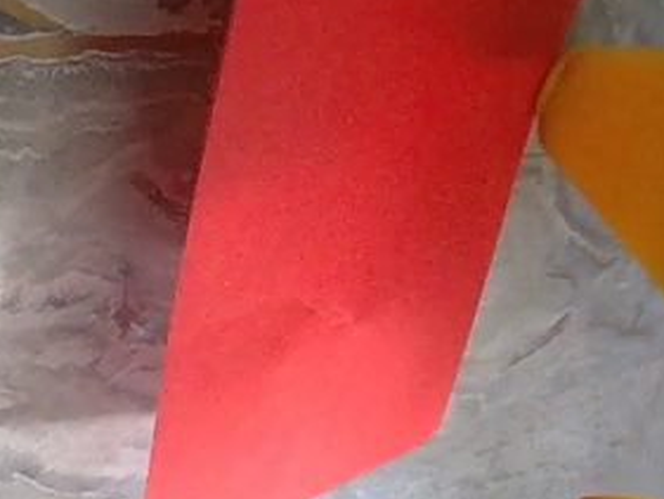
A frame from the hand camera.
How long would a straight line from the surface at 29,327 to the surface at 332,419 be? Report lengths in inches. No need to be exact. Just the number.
3

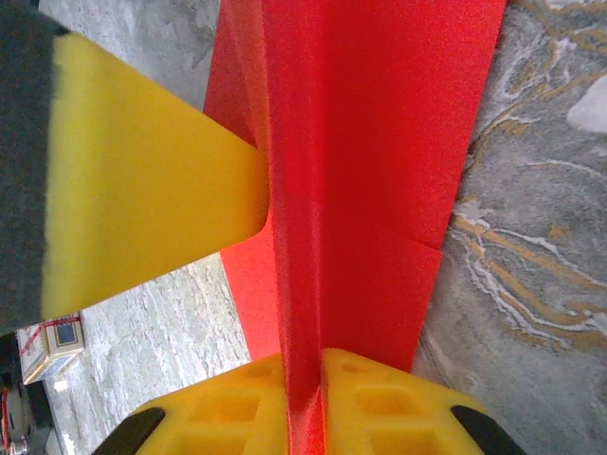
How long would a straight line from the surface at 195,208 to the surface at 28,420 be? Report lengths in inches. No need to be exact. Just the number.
12

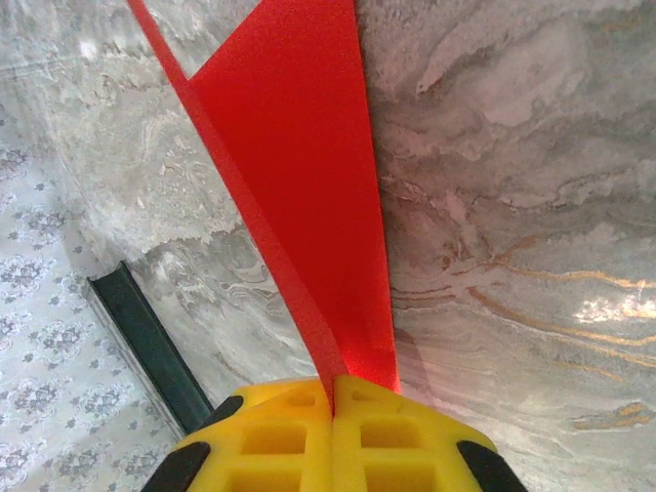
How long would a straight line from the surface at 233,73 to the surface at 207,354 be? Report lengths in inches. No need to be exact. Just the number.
12

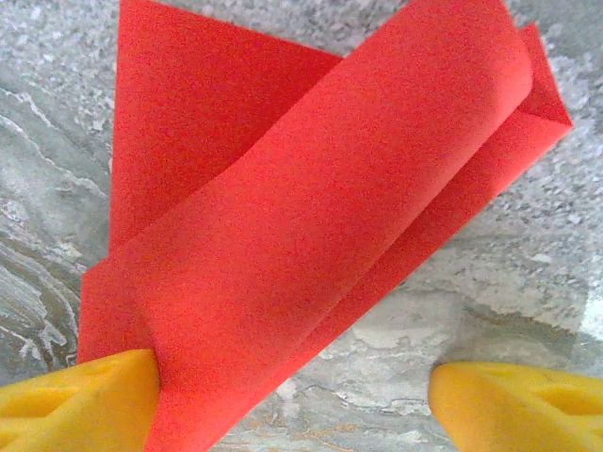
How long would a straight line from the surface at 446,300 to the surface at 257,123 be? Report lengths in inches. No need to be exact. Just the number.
2

